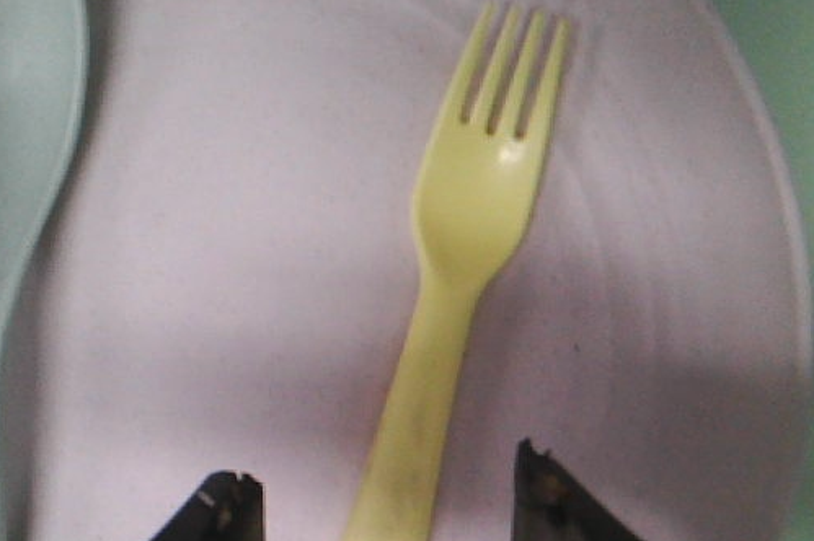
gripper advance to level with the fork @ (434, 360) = 6cm
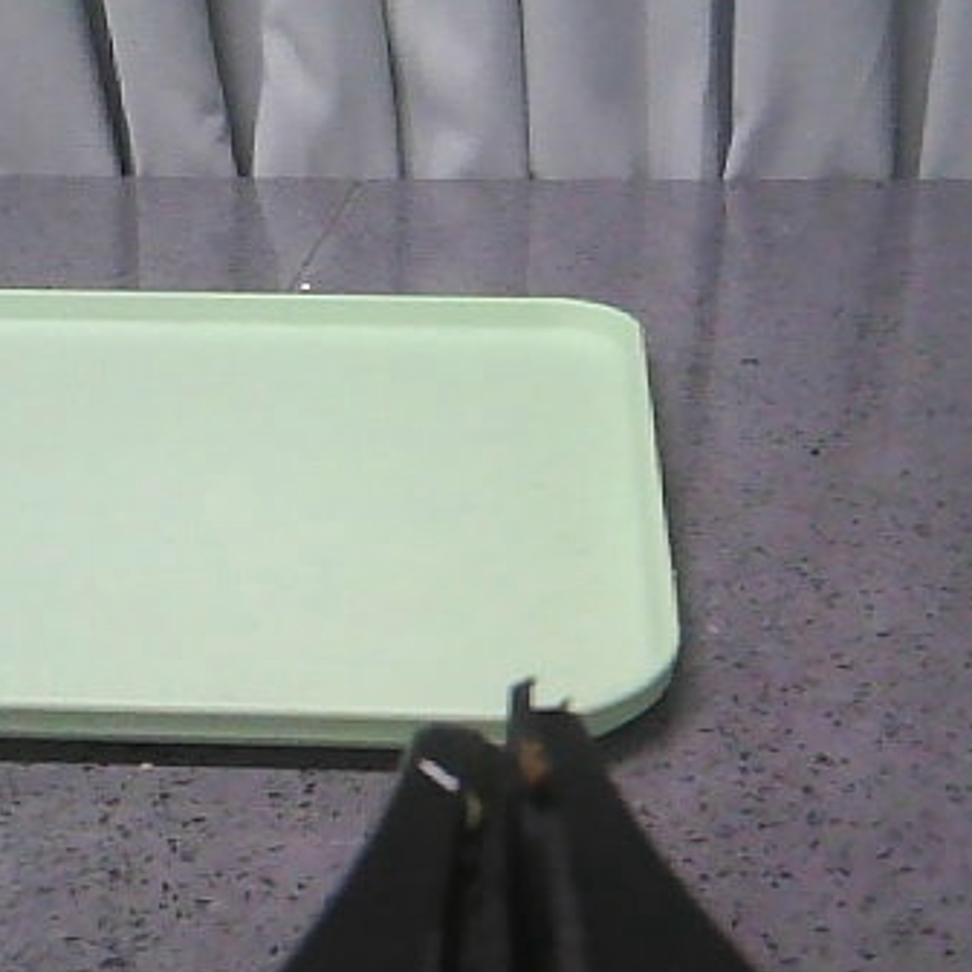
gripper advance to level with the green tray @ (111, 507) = 25cm
